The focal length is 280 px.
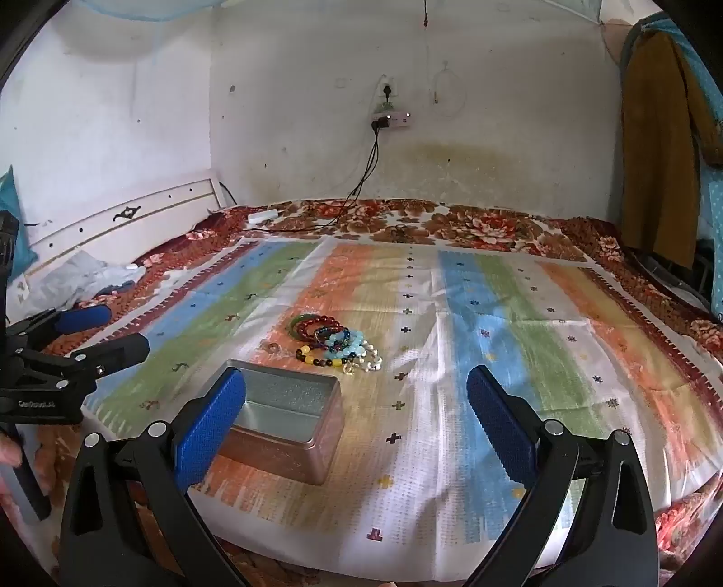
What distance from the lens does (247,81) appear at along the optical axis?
1.03 meters

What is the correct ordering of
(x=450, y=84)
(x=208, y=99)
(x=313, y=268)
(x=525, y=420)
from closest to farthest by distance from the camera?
(x=525, y=420) → (x=313, y=268) → (x=450, y=84) → (x=208, y=99)

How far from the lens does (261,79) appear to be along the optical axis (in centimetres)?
101.6

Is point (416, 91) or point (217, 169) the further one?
point (217, 169)

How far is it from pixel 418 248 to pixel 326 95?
0.84m

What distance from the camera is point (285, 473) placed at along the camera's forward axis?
0.22 meters

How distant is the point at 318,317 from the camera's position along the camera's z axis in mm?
511

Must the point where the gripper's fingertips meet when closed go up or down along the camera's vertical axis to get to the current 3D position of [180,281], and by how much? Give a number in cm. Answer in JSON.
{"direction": "up", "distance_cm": 7.8}

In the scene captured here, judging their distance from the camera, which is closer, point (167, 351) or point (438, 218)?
point (167, 351)

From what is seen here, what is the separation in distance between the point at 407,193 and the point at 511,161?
49.6 centimetres

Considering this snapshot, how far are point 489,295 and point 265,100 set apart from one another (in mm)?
1333

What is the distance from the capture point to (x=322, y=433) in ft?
0.73

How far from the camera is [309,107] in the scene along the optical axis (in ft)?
3.46

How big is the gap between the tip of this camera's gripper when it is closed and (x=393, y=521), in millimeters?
173

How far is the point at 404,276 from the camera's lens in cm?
67.8

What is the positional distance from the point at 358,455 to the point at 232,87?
1659 mm

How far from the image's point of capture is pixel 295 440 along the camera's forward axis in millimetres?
201

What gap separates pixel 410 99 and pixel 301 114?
50.3 cm

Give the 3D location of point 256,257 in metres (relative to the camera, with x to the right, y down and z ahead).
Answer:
(-0.322, -0.120, 0.818)

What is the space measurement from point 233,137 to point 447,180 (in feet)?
3.64

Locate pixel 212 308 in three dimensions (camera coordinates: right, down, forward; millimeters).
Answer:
(-320, 26, 541)

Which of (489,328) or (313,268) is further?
(313,268)

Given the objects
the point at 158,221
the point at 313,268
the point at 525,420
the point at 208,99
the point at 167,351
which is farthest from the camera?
the point at 208,99

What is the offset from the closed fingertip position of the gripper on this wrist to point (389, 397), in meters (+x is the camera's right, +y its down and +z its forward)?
(0.036, 0.092, 0.206)

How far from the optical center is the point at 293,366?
0.39 metres

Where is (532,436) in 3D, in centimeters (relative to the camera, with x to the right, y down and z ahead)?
(5.1, 4.1, 6.3)

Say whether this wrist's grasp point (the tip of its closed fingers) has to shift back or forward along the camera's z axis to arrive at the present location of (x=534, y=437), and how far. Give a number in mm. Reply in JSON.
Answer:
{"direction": "back", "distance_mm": 67}
